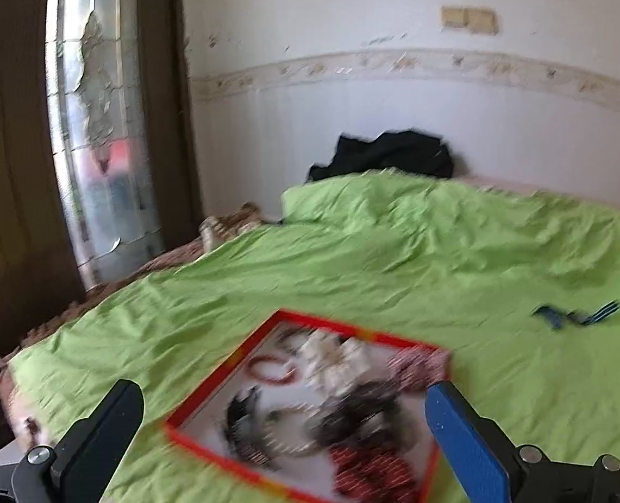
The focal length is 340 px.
1. Depth reading at the spot at pixel column 16, row 137?
~0.620 meters
2. camera to the spot at pixel column 208, row 253 distance pls
~0.735 meters
3. Can you tell how far the spot at pixel column 166, row 180 is from the camera?
~1.163 meters
4. What distance separates the spot at pixel column 264, row 371 from the camera?
~0.400 meters
5. Give the 3D distance separating the spot at pixel column 542, row 208 and the spot at pixel column 264, row 371.
~0.675 meters
6. Checking: how far is the spot at pixel column 330, row 502 from my camera right now?
~0.215 meters
